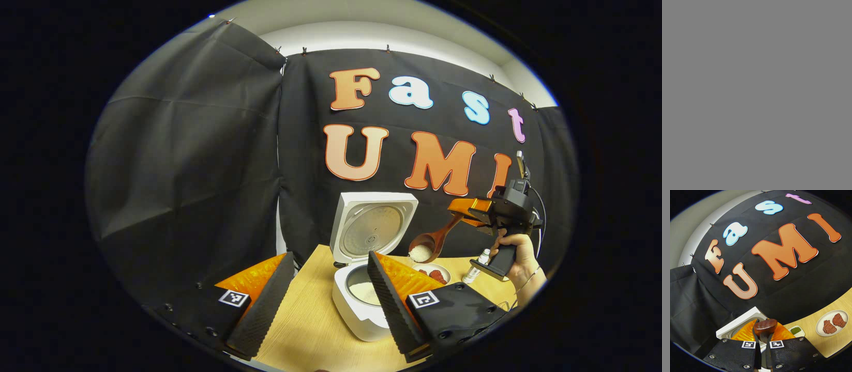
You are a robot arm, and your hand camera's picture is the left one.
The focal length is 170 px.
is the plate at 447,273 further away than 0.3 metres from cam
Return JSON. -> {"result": true}
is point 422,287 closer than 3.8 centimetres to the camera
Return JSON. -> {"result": false}
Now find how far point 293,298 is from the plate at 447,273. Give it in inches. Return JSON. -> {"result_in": 25.3}
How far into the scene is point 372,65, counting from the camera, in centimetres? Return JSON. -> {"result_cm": 63.2}
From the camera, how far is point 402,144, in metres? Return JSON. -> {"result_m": 0.675}
